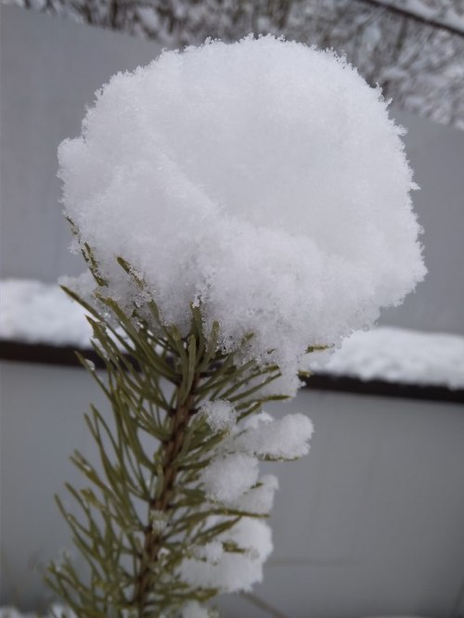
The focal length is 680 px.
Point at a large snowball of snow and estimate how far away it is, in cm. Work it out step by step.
Pixel: (249, 192)
Opposite edges: (84, 122), (424, 267)
Size in pixels = sqrt((424 - 84)^2 + (267 - 122)^2) = 370 px
True size ≈ 11.7 cm
Depth = focal length * true size / size in pixels = 680 * 11.7 / 370 = 21.5 cm
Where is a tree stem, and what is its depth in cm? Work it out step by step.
Pixel: (163, 497)
Opposite edges: (139, 616), (197, 377)
Size in pixels = sqrt((197 - 139)^2 + (616 - 377)^2) = 246 px
True size ≈ 9.8 cm
Depth = focal length * true size / size in pixels = 680 * 9.8 / 246 = 27.1 cm
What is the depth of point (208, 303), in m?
0.211
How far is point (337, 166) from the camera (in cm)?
21.9
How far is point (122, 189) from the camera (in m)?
0.211
